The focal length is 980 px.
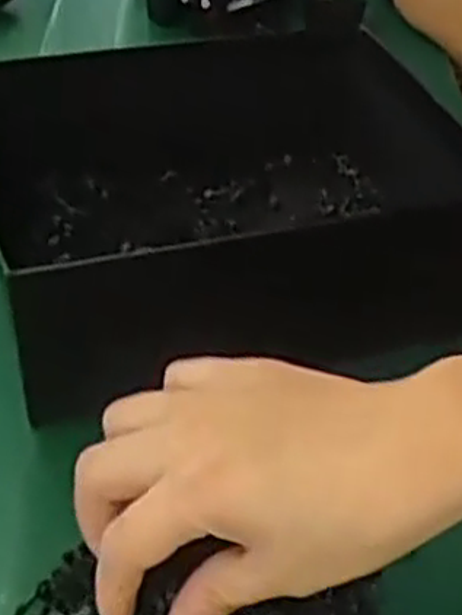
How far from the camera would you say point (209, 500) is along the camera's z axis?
0.954 feet

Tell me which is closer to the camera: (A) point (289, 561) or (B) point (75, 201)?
(A) point (289, 561)

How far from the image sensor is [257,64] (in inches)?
22.00

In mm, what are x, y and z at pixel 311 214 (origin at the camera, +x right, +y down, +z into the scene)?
(45, -52, 552)

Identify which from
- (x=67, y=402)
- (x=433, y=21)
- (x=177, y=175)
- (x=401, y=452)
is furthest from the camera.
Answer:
(x=433, y=21)

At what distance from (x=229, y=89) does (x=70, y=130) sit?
9.5cm

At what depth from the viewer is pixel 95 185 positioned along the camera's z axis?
0.543m

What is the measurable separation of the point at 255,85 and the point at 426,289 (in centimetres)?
18.3

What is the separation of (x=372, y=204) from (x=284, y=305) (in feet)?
0.493

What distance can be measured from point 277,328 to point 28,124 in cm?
18.4

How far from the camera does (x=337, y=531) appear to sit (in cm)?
28.9

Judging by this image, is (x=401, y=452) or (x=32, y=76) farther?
(x=32, y=76)

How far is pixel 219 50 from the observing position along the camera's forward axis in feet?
1.800

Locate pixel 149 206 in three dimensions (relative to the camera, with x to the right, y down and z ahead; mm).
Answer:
(-45, -56, 547)

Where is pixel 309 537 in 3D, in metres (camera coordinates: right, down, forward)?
(0.024, 0.069, 0.290)

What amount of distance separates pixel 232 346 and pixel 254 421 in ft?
0.455

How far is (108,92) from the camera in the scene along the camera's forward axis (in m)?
0.531

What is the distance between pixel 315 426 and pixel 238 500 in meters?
0.032

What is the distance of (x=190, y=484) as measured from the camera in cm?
29.2

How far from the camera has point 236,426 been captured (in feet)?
0.985

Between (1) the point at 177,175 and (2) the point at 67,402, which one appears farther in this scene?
(1) the point at 177,175

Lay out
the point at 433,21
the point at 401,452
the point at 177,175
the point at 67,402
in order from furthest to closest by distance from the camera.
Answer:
1. the point at 433,21
2. the point at 177,175
3. the point at 67,402
4. the point at 401,452

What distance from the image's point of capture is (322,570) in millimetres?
298
